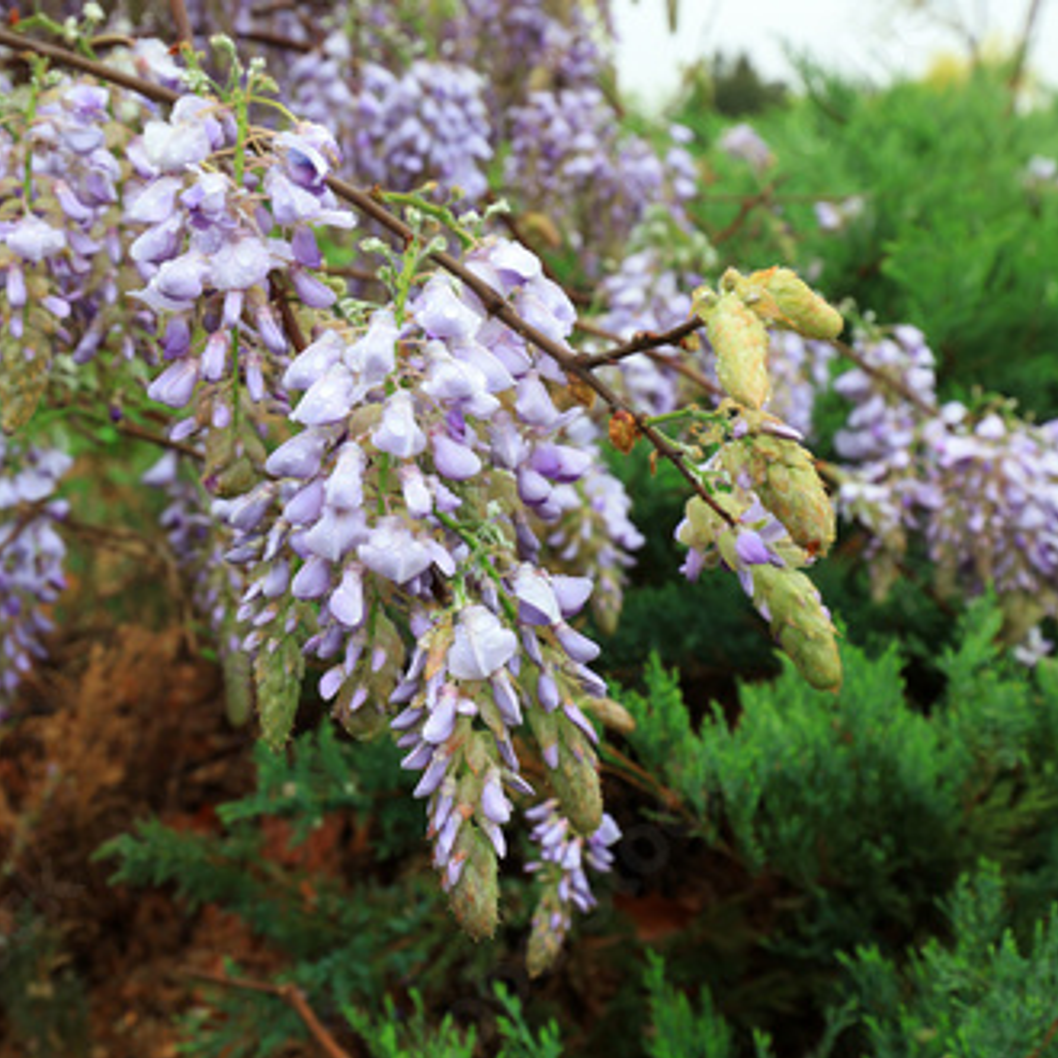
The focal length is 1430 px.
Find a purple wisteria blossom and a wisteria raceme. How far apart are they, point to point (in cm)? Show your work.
Purple wisteria blossom: pixel (8, 559), depth ≈ 77.3 cm
Wisteria raceme: pixel (418, 537), depth ≈ 41.7 cm
Offset in the image plane ≈ 23.0 cm
Depth offset = 77.3 - 41.7 = 35.6 cm
Straight-line distance = √(offset in the image plane² + depth offset²) = √(23.0² + 35.6²) = 42.4 cm
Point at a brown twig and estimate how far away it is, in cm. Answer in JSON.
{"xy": [533, 338], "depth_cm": 45.3}
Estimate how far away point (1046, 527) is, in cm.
79.6
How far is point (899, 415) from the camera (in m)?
0.831
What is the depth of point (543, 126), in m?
1.087
